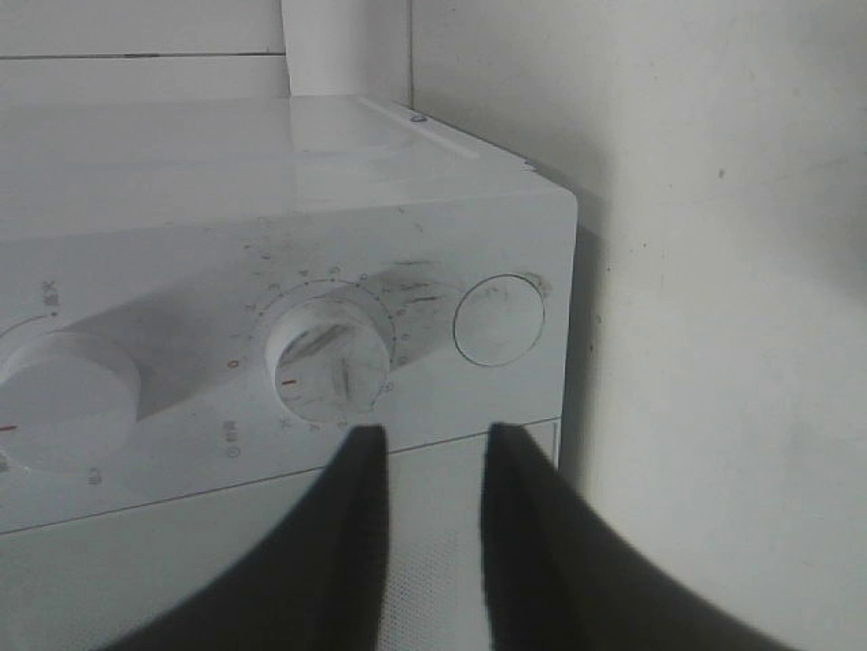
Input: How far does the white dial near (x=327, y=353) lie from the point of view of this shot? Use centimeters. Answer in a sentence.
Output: I'd estimate 20.6 cm.
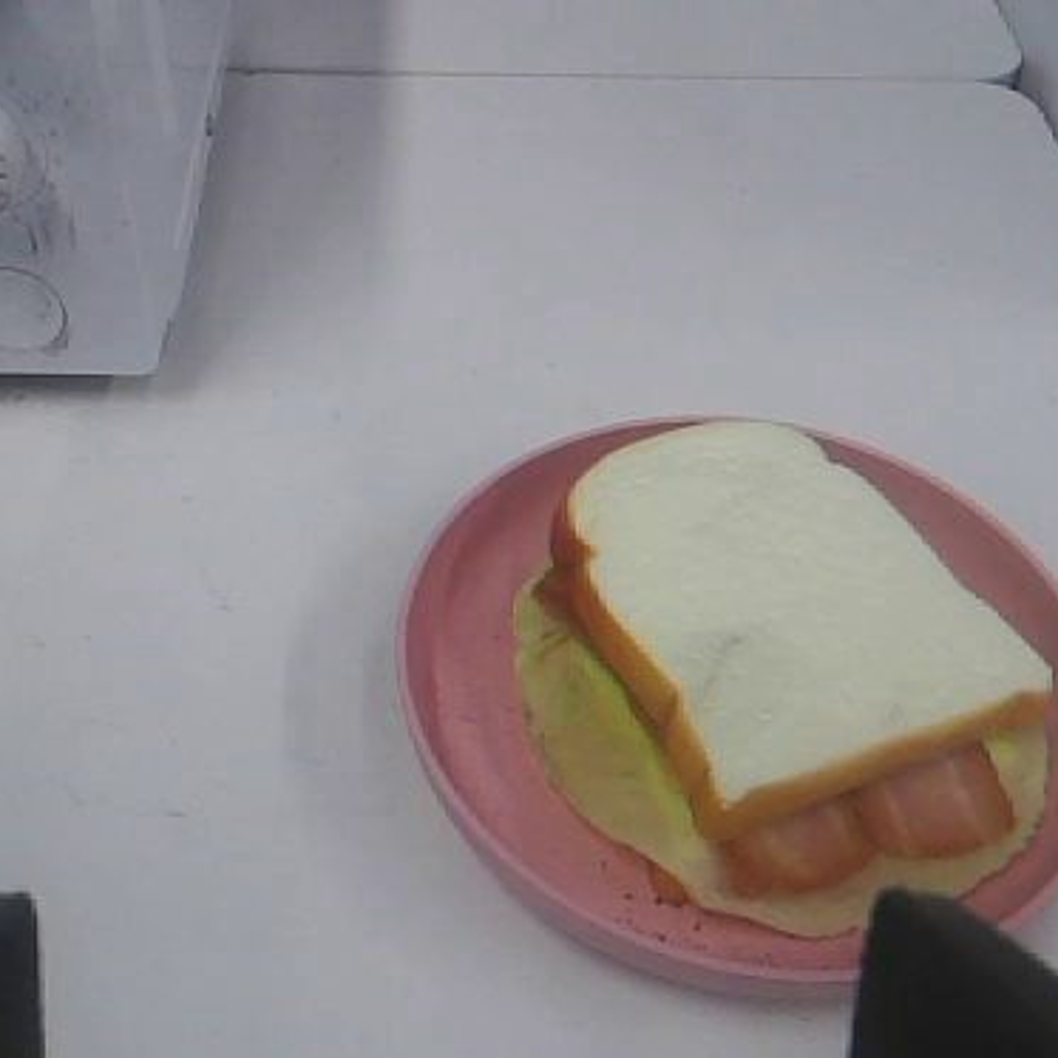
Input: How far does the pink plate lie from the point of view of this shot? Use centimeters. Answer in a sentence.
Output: I'd estimate 39.6 cm.
